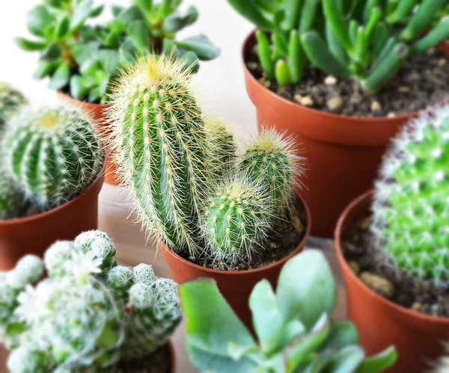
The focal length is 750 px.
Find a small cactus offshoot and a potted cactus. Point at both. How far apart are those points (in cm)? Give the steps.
Small cactus offshoot: pixel (237, 220), depth ≈ 29.9 cm
Potted cactus: pixel (206, 184), depth ≈ 31.4 cm
Difference in the image plane ≈ 1.9 cm
Depth difference = 31.4 − 29.9 = 1.5 cm
Straight-line distance = √(difference in the image plane² + depth difference²) = √(1.9² + 1.5²) = 2.4 cm
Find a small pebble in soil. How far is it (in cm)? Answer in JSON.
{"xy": [378, 284], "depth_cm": 28.4}
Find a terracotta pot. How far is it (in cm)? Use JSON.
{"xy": [236, 278], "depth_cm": 31.0}
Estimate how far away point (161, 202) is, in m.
0.311
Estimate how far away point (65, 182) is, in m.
0.318
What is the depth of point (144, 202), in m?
0.312
